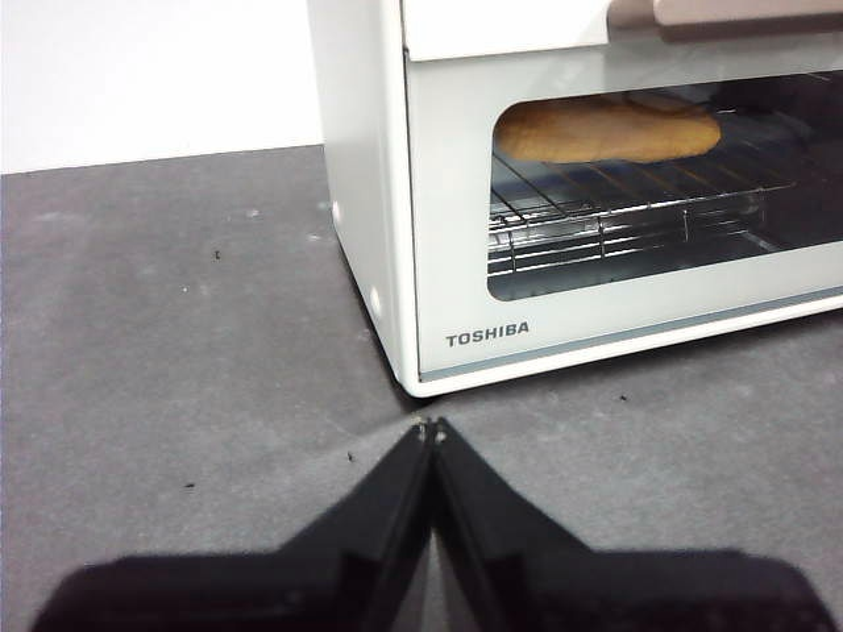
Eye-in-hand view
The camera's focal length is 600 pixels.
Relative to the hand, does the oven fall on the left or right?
right
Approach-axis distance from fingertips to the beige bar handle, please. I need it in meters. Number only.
0.107
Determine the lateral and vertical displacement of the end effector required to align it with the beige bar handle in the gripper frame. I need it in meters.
right: 0.079 and up: 0.092
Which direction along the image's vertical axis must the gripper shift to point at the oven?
up
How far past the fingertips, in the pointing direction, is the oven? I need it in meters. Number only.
0.270
